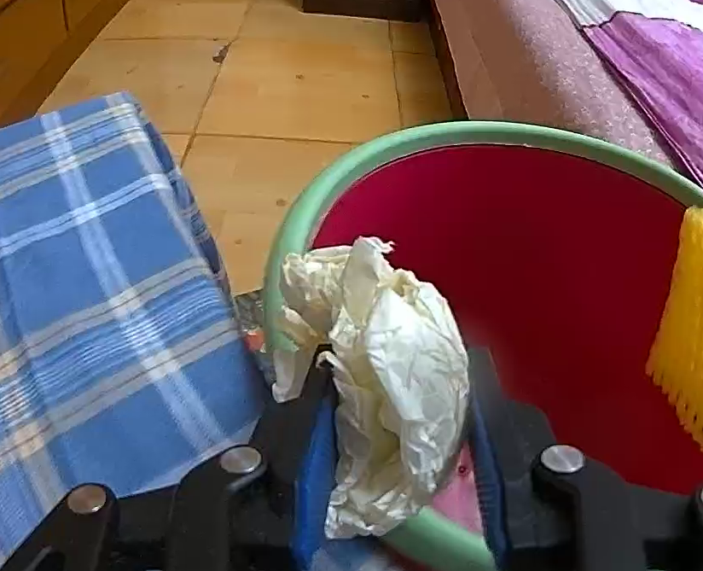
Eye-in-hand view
what depth is the crumpled cream-white plastic wad seen at (397, 394) at
[inches] 4.0 inches
Estimate the camera's range to the surface at (371, 429). [inches] 4.2 inches
The surface at (185, 422) and the surface at (463, 296): which of them is farther from the lens? the surface at (463, 296)
Depth reading at the surface at (2, 354) (inches)? 7.7 inches
Guess how far the surface at (254, 123) is from the lens. [inches] 47.9 inches
